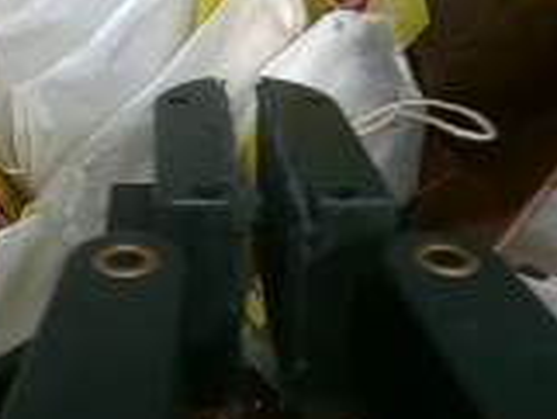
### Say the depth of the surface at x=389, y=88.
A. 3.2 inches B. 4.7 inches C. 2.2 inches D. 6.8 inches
B

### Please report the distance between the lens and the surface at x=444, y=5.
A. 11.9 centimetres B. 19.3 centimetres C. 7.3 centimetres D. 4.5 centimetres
A

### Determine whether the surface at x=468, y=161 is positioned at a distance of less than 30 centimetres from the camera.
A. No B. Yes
B

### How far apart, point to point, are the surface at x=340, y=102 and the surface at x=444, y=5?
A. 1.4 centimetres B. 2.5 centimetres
B

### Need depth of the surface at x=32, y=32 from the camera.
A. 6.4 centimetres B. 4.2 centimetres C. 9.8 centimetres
C

